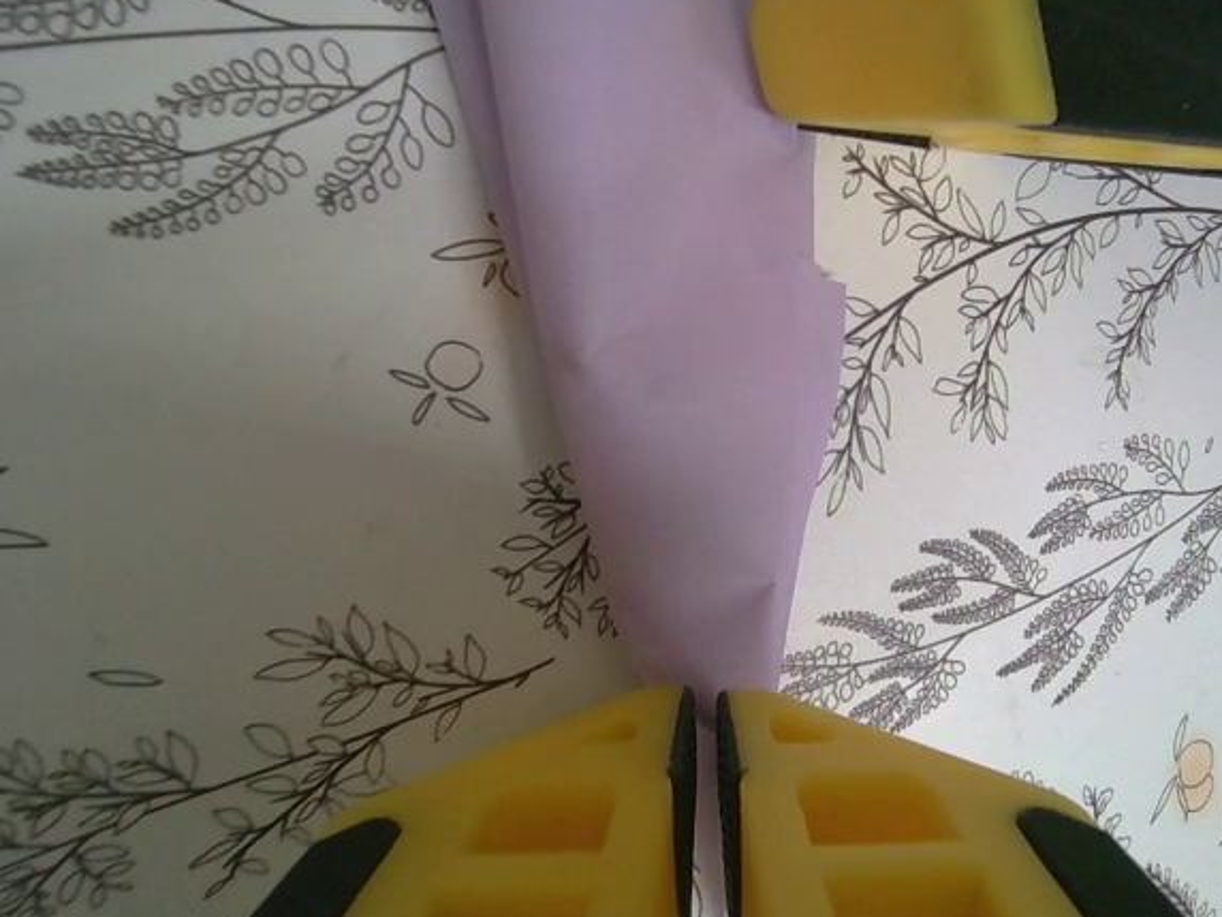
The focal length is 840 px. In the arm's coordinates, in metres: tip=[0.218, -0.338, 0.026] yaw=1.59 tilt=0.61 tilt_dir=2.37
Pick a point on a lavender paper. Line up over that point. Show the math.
Lavender paper: pixel (648, 189)
Going straight down, the gripper lands at: (674, 699)
Gap right in the picture ≈ -0.003 m
Gap up in the picture ≈ 0.061 m
Picture right, in the arm's axes = (cos(yaw), sin(yaw)) = (cos(1.59), sin(1.59)) = (-0.019, 1.000)
Picture up, in the arm's axes = (-sin(yaw), cos(yaw)) = (-1.000, -0.019)
Move = gap right × picture right + gap up × picture up = -0.003 × (-0.019, 1.000) + 0.061 × (-1.000, -0.019) = (-0.061, -0.004) m
New position = tip + move = (0.218, -0.338) + (-0.061, -0.004) = (0.157, -0.342) m
Distance to move = √((-0.061)² + (-0.004)²) = 0.061 m
Already lined up (within 0.02 m)? 0.061 ≥ 0.02, so no
